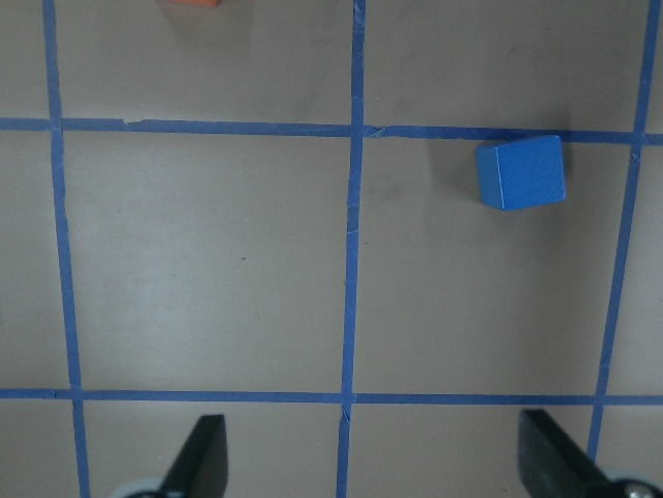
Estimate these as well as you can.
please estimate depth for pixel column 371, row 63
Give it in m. Pixel column 371, row 63 sits about 0.386 metres away.
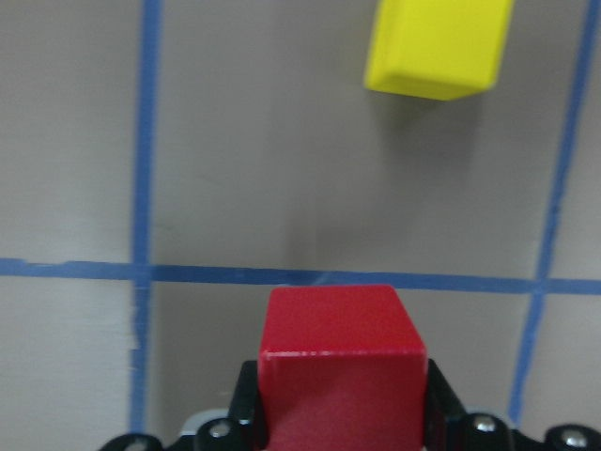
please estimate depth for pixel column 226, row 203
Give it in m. Pixel column 226, row 203 sits about 0.246 metres away.
